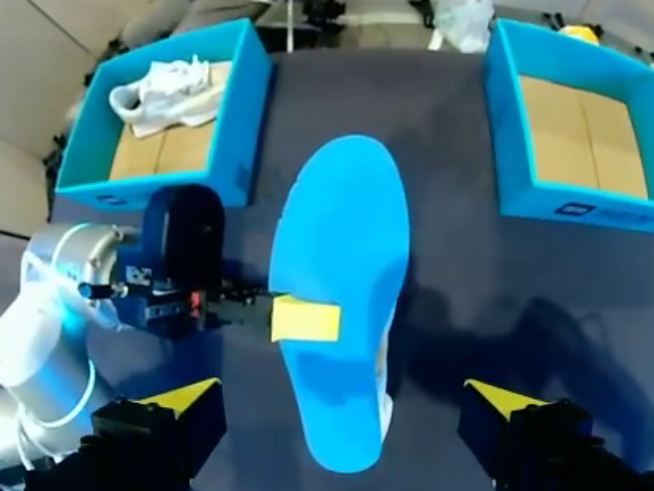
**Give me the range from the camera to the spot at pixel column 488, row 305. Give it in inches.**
about 17.9 in

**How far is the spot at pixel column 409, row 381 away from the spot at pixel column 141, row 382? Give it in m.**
about 0.488 m

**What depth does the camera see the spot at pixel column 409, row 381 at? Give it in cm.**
about 45.3 cm

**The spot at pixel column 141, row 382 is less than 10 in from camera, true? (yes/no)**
no

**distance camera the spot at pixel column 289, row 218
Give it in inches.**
about 8.5 in

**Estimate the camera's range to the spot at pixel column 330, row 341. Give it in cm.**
about 20.1 cm

